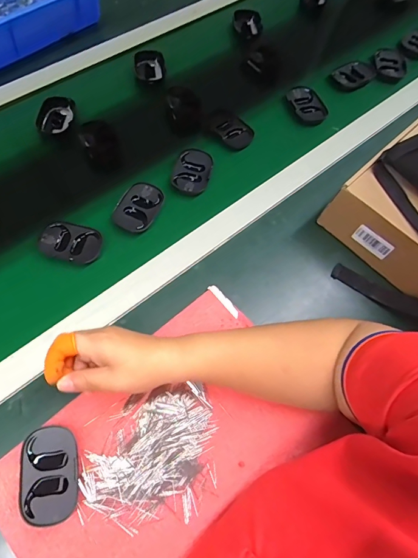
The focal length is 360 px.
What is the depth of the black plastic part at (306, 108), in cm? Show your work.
Opposite edges: (294, 87), (319, 124)
Physical size: about 8.1 cm
Apparent size = sqrt((319 - 294)^2 + (124 - 87)^2) = 45 px
Depth = focal length * physical size / apparent size = 360 * 8.1 / 45 = 64.8 cm
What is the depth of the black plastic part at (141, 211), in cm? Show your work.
Opposite edges: (153, 184), (124, 230)
Physical size: about 8.1 cm
Apparent size = sqrt((153 - 124)^2 + (230 - 184)^2) = 54 px
Depth = focal length * physical size / apparent size = 360 * 8.1 / 54 = 54.0 cm
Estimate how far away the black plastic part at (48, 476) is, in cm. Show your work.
Opposite edges: (49, 425), (48, 526)
Physical size: about 10.3 cm
Apparent size = sqrt((49 - 48)^2 + (526 - 425)^2) = 101 px
Depth = focal length * physical size / apparent size = 360 * 10.3 / 101 = 36.7 cm
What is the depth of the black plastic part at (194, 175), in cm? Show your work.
Opposite edges: (199, 149), (184, 194)
Physical size: about 7.5 cm
Apparent size = sqrt((199 - 184)^2 + (194 - 149)^2) = 47 px
Depth = focal length * physical size / apparent size = 360 * 7.5 / 47 = 57.4 cm
